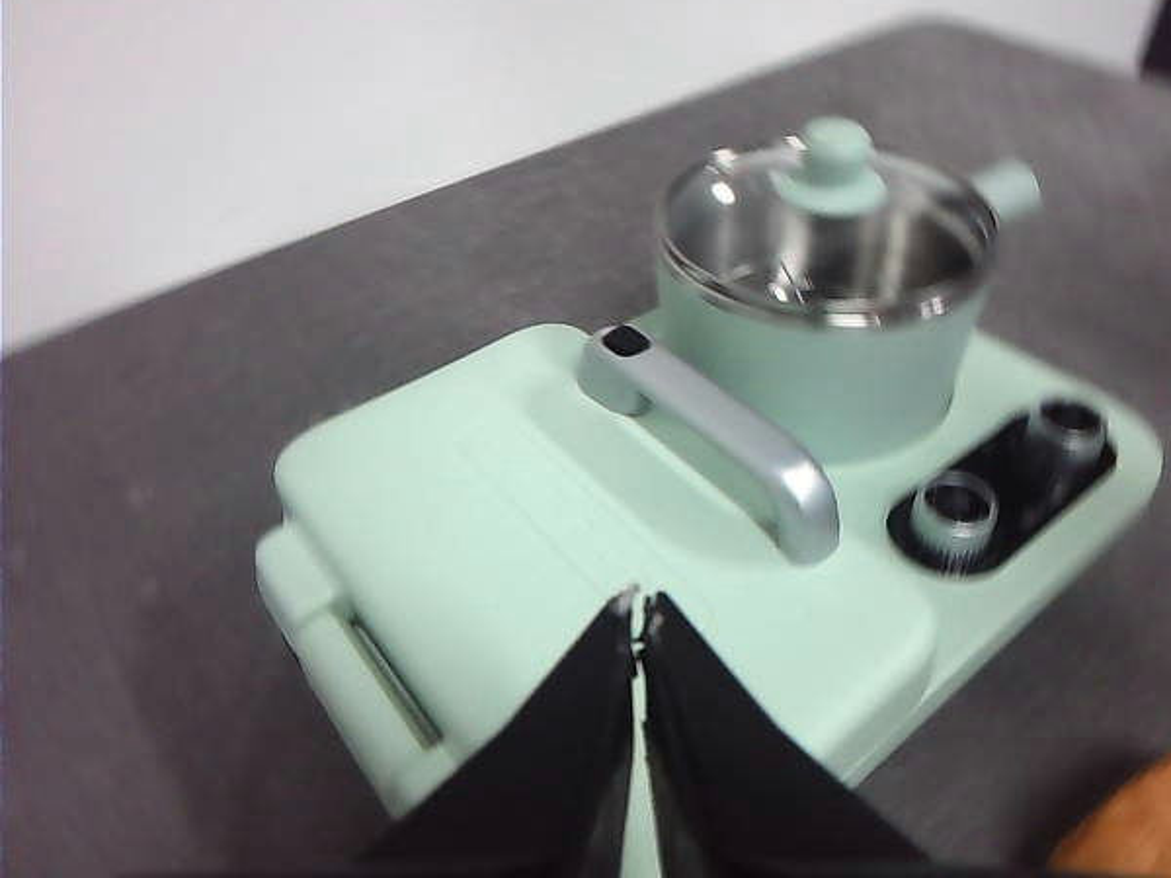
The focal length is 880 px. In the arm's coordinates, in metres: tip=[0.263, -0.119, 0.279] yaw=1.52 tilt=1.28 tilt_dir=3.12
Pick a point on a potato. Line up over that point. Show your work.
Potato: at (1170, 814)
Spot straight below the gripper: below the picture
Error right in the picture ≈ 0.157 m
Error up in the picture ≈ 0.076 m
Picture right, in the arm's axes = (cos(yaw), sin(yaw)) = (cos(1.52), sin(1.52)) = (0.051, 0.999)
Picture up, in the arm's axes = (-sin(yaw), cos(yaw)) = (-0.999, 0.051)
Move = error right · picture right + error up · picture up = 0.157 · (0.051, 0.999) + 0.076 · (-0.999, 0.051) = (-0.068, 0.161) m
Goal = tip + move = (0.263, -0.119) + (-0.068, 0.161) = (0.195, 0.042) m
Distance to move = √((-0.068)² + 0.161²) = 0.175 m
Lined up before moving (within 0.02 m)? 0.175 ≥ 0.02, so no
